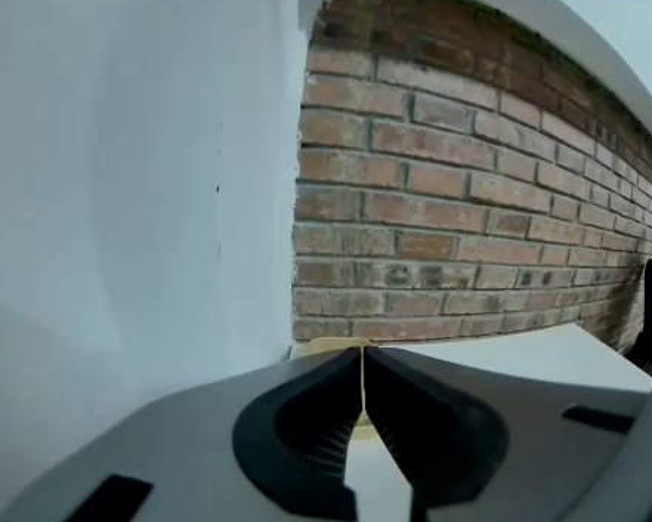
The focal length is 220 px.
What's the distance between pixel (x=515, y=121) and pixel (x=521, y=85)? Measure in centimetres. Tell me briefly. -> As the crow flies, pixel (x=515, y=121) to pixel (x=521, y=85) is 8.8 cm.
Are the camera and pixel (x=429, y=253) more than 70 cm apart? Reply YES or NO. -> NO
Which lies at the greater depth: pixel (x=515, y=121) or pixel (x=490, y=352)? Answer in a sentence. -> Comparing pixel (x=515, y=121) with pixel (x=490, y=352), the object at greater depth is pixel (x=490, y=352).
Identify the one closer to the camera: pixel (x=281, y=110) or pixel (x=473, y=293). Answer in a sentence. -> Between pixel (x=281, y=110) and pixel (x=473, y=293), the one closer to the camera is pixel (x=281, y=110).
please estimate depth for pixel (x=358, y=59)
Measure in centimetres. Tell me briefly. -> The picture puts pixel (x=358, y=59) at a depth of 27.4 cm.
